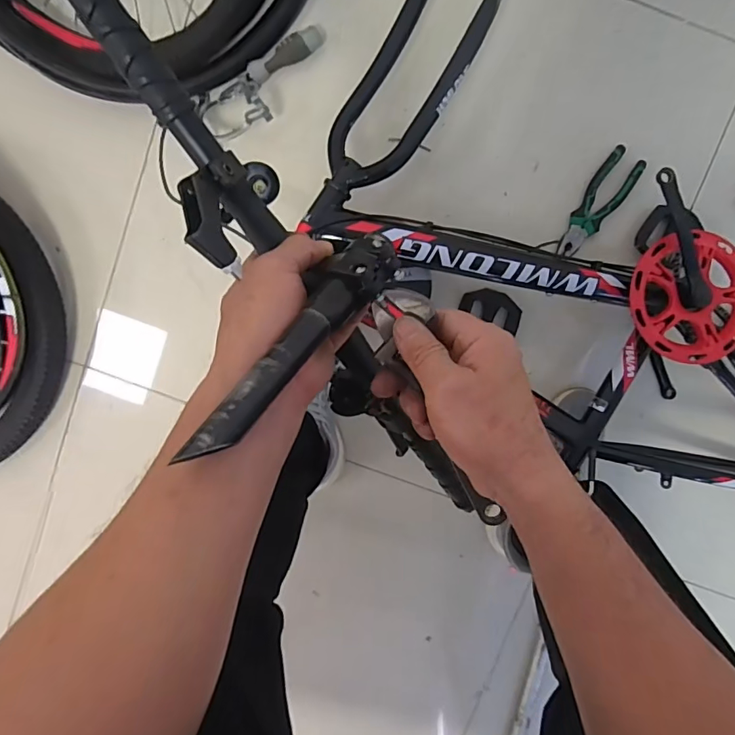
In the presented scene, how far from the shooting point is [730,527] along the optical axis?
1.01m

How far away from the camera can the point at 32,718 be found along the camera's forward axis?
0.22 metres

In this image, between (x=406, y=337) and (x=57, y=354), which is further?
(x=57, y=354)

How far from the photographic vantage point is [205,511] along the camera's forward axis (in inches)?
10.66

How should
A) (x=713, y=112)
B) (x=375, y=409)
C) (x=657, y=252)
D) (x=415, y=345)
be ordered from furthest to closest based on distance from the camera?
(x=713, y=112) > (x=657, y=252) > (x=375, y=409) > (x=415, y=345)

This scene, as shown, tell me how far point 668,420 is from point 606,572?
0.61m

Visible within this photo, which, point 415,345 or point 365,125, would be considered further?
point 365,125

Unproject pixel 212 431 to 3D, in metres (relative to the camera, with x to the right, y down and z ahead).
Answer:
(-0.075, 0.031, 0.256)

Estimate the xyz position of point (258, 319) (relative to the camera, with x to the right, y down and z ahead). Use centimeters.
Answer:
(-6.3, -3.0, 29.6)

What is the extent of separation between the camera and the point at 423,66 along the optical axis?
0.67 metres

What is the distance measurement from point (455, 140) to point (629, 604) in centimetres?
63.8

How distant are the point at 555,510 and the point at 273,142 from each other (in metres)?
0.67

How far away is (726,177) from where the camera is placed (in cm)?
62.6

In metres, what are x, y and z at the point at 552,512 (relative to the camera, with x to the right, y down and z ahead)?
(0.101, 0.077, 0.256)

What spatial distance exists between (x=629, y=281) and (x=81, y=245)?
2.667 ft

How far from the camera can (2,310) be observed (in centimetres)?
74.2

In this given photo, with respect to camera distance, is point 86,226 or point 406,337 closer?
point 406,337

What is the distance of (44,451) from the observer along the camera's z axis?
864mm

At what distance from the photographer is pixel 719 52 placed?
1.979 feet

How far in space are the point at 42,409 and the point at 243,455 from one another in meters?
0.69

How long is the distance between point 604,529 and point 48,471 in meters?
0.90

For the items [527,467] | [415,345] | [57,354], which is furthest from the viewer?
[57,354]

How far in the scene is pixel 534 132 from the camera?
0.67 m
